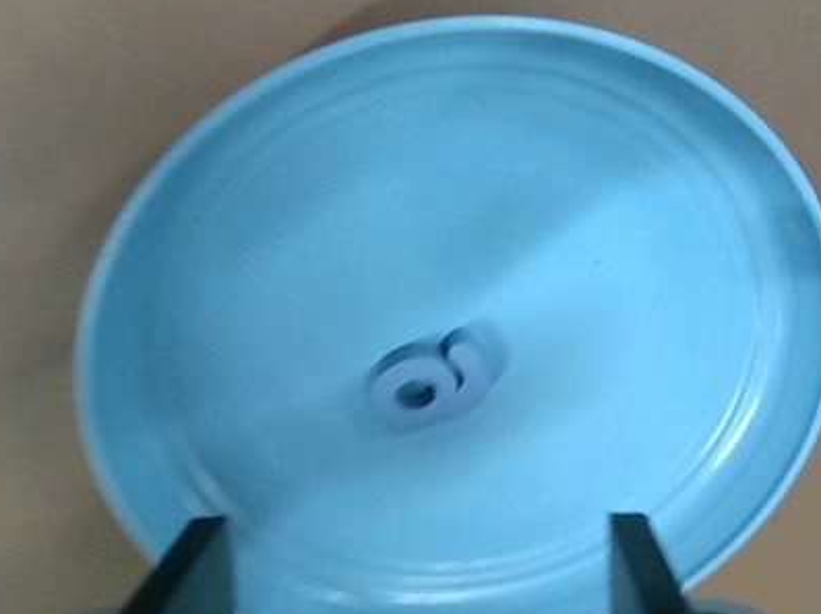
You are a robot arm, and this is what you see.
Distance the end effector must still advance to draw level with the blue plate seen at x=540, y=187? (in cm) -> 4.9 cm along the approach axis.
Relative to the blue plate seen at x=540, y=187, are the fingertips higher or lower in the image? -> The fingertips are lower in the image.
